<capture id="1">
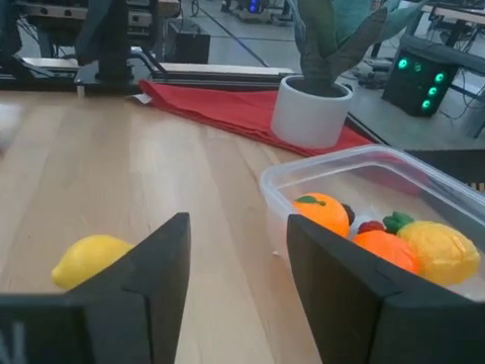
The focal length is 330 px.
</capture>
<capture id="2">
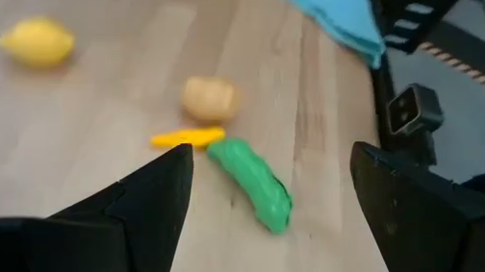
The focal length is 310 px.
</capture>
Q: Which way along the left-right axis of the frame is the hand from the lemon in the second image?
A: Right.
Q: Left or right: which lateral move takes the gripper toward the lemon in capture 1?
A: Left.
